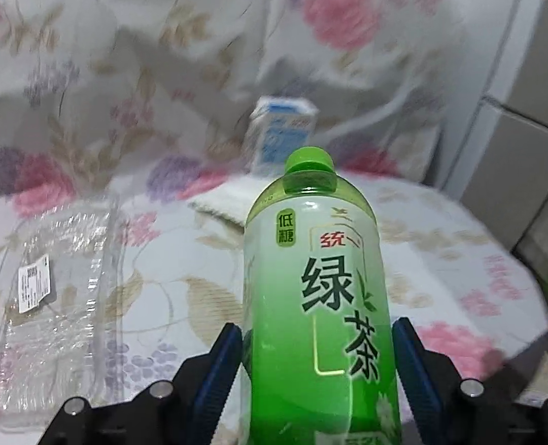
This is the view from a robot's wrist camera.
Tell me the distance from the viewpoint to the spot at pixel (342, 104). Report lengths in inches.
15.7 inches
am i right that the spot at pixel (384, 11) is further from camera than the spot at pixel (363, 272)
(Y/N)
Y
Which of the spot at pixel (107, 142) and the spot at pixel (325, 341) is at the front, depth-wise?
the spot at pixel (325, 341)
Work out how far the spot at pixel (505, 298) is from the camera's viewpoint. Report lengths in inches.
10.2 inches
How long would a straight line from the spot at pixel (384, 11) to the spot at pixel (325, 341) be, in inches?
17.1 inches
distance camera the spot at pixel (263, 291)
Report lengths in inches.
4.2 inches
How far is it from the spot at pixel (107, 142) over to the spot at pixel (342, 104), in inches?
12.0 inches
